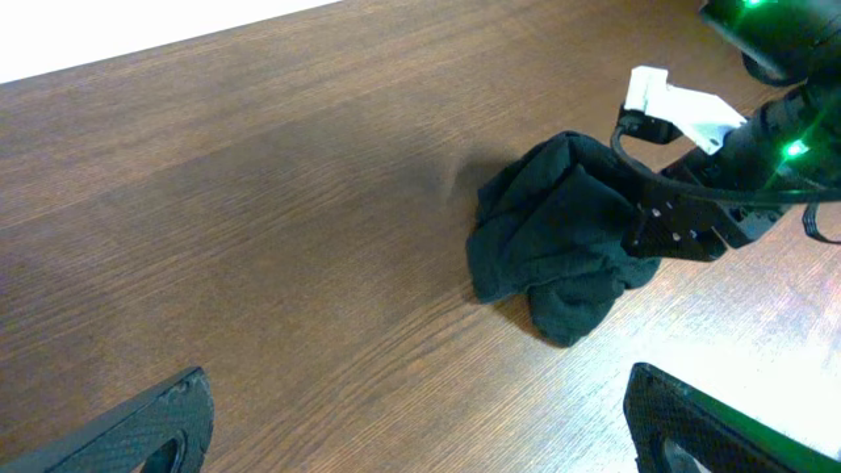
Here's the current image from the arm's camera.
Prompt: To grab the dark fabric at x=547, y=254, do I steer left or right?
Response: Right.

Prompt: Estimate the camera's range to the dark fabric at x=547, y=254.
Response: 376 millimeters.

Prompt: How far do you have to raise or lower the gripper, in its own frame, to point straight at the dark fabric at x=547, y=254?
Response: 107 millimeters down.

